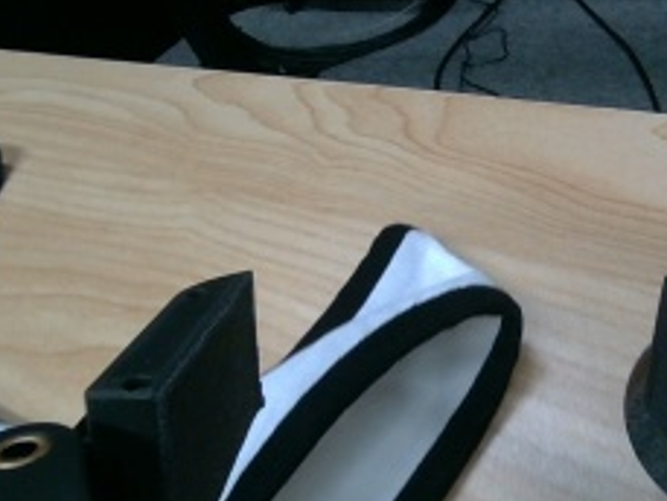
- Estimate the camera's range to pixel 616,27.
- 125 centimetres
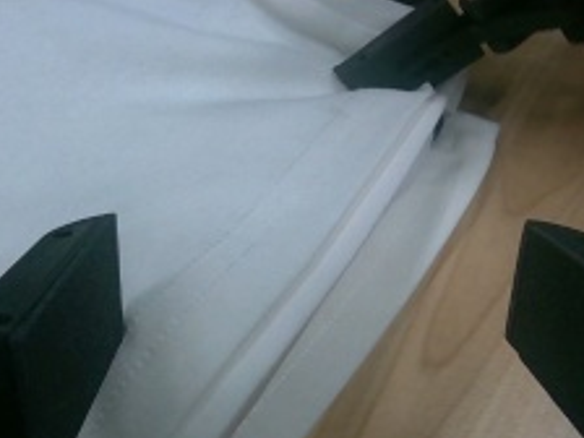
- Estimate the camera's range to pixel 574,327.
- 8 centimetres
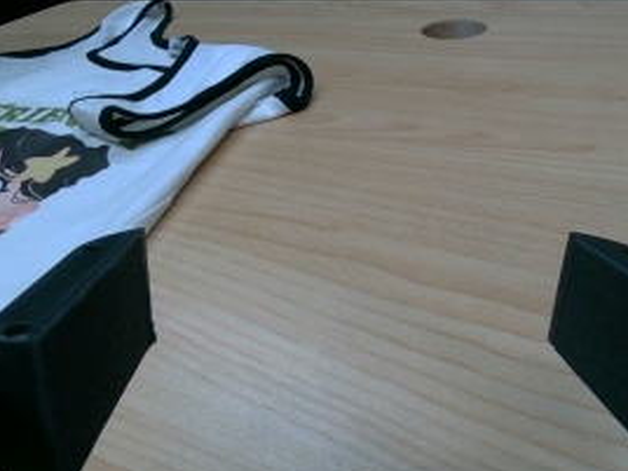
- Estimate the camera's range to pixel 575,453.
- 13 centimetres
